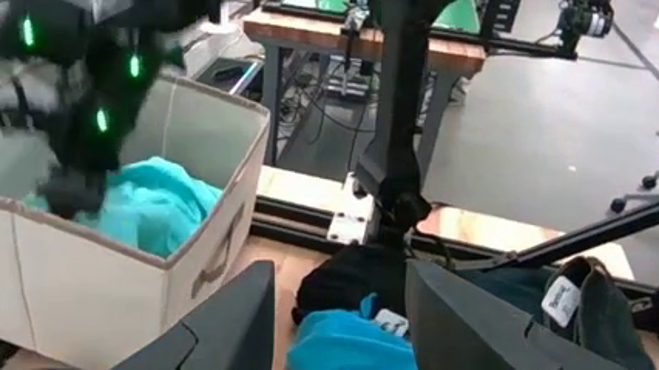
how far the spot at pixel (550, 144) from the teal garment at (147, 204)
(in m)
2.94m
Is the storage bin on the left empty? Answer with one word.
No
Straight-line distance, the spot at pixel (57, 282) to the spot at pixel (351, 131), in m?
2.25m
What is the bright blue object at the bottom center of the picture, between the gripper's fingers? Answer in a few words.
A piece of blue fabric
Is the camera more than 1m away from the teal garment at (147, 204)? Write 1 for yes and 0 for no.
0
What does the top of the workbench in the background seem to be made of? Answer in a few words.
Wood
